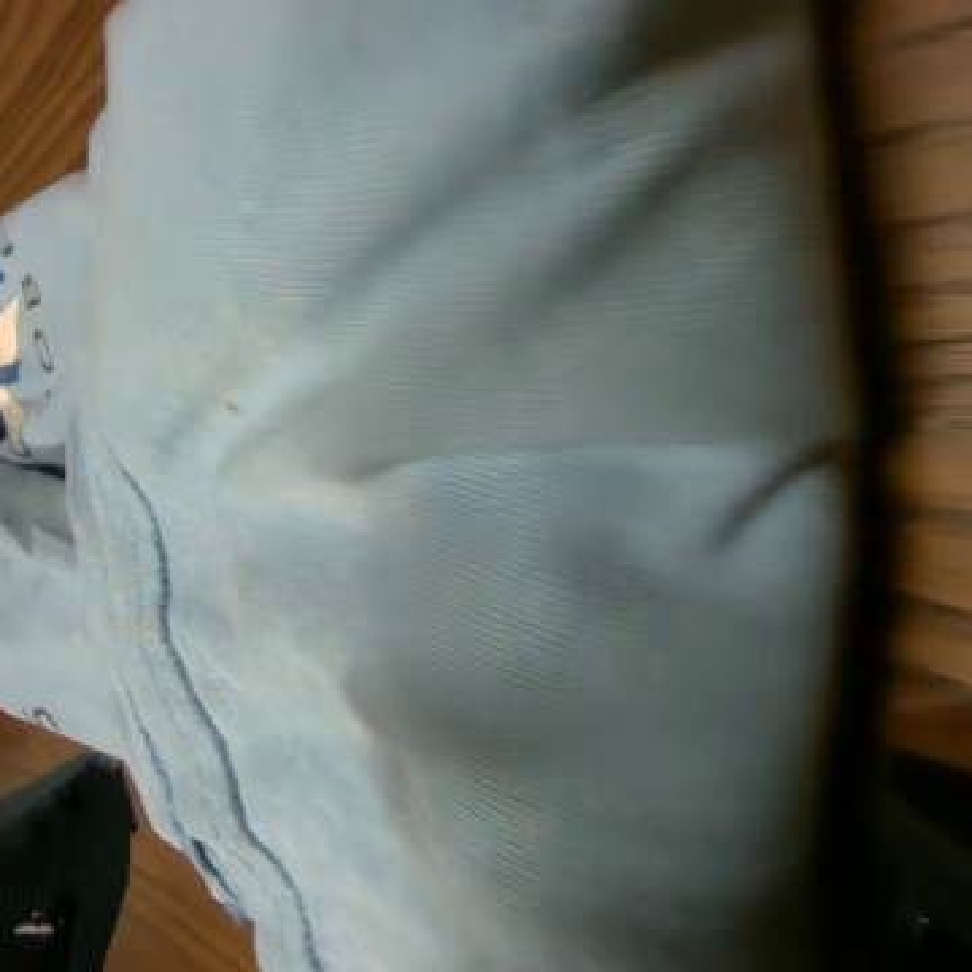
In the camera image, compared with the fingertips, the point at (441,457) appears higher.
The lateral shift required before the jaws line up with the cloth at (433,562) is 0.6 cm left.
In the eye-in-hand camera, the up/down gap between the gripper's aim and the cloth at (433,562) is 2.6 cm up.
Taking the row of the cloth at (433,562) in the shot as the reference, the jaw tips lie below it.
